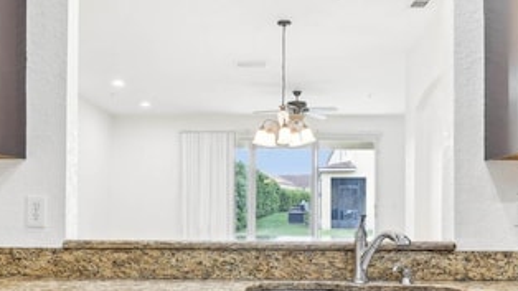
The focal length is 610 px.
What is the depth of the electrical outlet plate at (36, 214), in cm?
235.2
